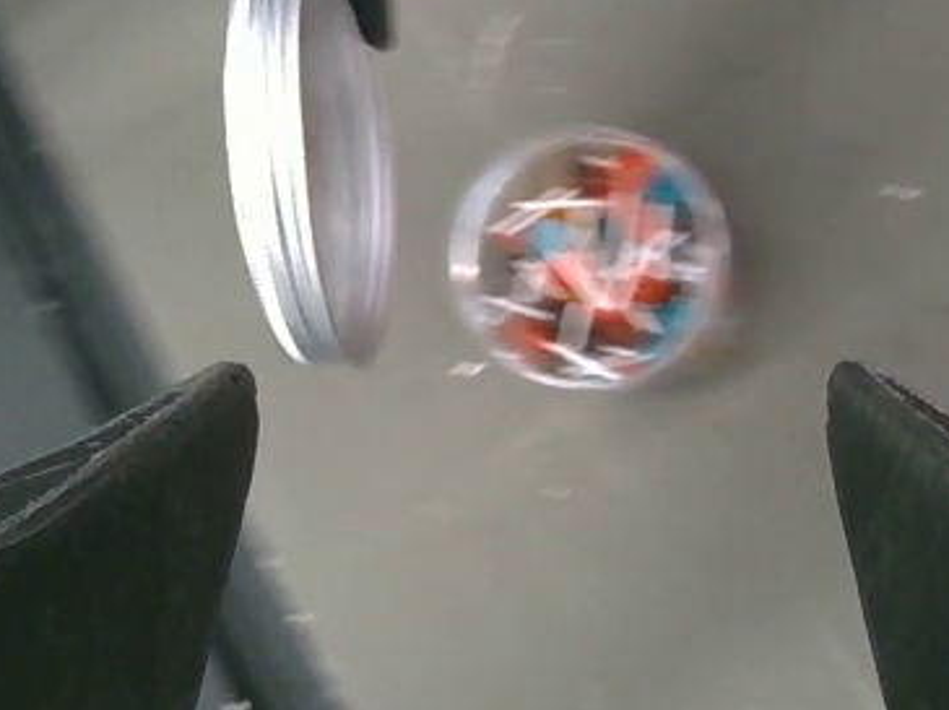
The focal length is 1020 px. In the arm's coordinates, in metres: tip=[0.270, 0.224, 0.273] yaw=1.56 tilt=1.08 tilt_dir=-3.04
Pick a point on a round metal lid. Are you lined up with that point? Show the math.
Round metal lid: at (310, 146)
Where the gripper would land if lowered straight down: (675, 431)
Error right in the picture: about -0.045 m
Error up in the picture: about 0.043 m
Picture right, in the arm's axes = (cos(yaw), sin(yaw)) = (cos(1.56), sin(1.56)) = (0.011, 1.000)
Picture up, in the arm's axes = (-sin(yaw), cos(yaw)) = (-1.000, 0.011)
Move = error right * picture right + error up * picture up = -0.045 * (0.011, 1.000) + 0.043 * (-1.000, 0.011) = (-0.043, -0.045) m
Target = tip + move = (0.270, 0.224) + (-0.043, -0.045) = (0.227, 0.179) m
Distance to move = sqrt((-0.043)^2 + (-0.045)^2) = 0.062 m
Lined up (within 0.02 m)? 0.062 >= 0.02, so no
